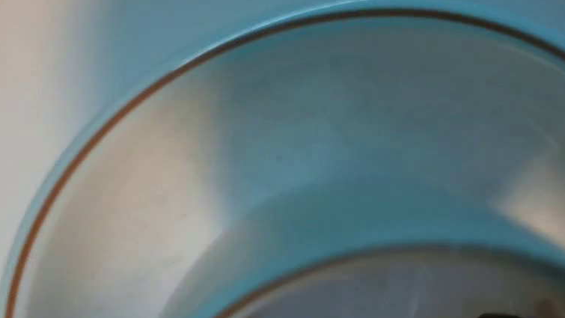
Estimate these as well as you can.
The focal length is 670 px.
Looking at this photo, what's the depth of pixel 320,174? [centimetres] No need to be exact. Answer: 16 cm
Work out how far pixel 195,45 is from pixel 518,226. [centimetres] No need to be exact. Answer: 9 cm
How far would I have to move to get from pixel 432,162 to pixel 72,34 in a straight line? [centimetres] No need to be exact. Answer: 9 cm
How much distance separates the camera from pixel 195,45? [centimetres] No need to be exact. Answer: 16 cm
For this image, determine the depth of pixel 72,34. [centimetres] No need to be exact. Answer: 16 cm
